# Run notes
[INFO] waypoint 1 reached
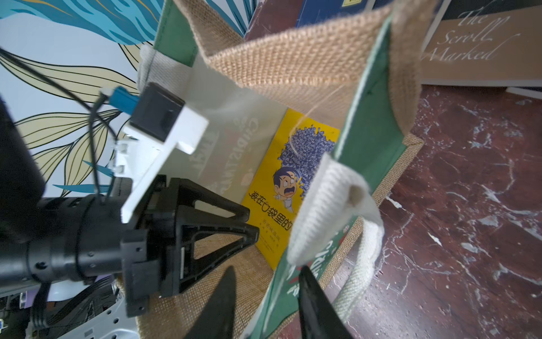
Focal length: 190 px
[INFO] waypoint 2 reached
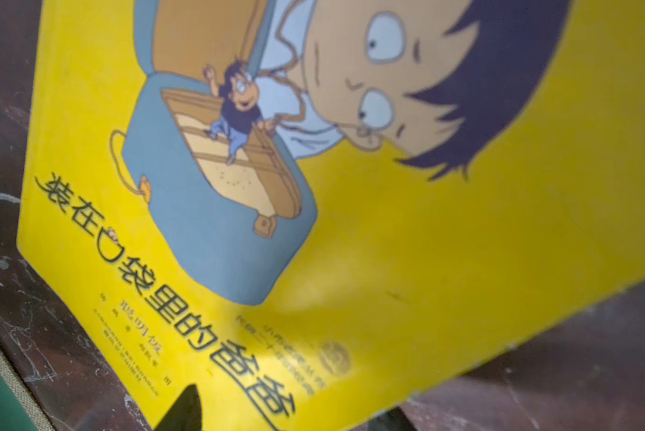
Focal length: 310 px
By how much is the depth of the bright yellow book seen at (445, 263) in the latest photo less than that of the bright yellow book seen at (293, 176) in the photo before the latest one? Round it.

8 inches

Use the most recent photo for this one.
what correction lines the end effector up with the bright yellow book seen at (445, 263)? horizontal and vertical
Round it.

right by 1 inch and up by 2 inches

